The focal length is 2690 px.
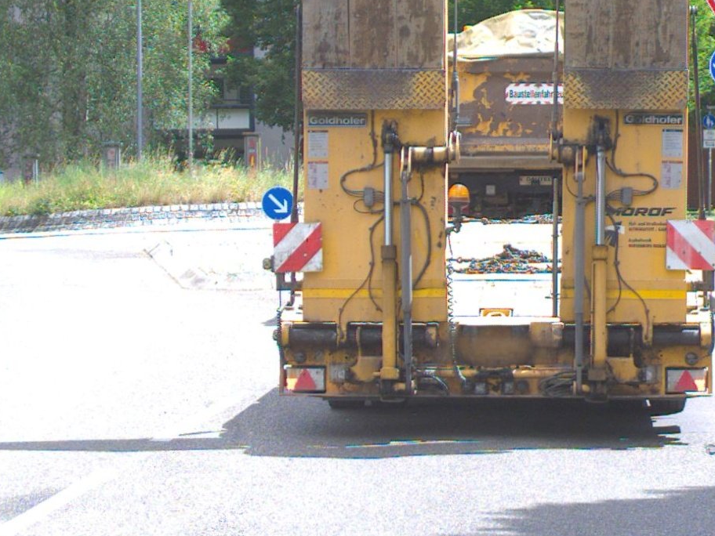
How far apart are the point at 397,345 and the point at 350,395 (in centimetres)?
55

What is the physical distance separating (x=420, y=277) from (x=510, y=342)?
671mm

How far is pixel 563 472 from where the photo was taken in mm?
14283

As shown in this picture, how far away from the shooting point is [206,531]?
38.6 ft

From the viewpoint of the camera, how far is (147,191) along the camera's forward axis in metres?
54.2

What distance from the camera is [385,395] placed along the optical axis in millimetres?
15438

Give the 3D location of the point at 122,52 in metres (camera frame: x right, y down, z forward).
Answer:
(-6.77, -6.19, 77.62)

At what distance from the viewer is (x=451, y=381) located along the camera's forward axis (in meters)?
15.3

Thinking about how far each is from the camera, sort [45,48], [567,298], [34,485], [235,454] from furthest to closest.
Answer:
[45,48]
[567,298]
[235,454]
[34,485]

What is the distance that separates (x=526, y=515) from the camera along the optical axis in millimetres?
12464

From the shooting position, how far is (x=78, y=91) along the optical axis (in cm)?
7712

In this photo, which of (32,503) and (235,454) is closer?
(32,503)

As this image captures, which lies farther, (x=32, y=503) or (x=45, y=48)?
(x=45, y=48)

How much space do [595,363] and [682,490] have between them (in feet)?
6.02

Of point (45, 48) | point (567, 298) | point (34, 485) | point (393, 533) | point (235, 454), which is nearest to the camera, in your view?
point (393, 533)

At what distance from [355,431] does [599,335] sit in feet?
6.31

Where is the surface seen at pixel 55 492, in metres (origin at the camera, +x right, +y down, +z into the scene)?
(-1.47, 1.09, 13.19)

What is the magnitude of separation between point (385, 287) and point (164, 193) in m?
39.0

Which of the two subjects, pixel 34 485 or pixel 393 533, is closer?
pixel 393 533

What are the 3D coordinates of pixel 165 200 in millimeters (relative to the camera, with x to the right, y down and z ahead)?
(-3836, -1345, 53910)

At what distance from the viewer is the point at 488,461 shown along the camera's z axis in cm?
1468

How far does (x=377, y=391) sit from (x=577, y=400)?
1151 mm

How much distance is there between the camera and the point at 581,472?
562 inches
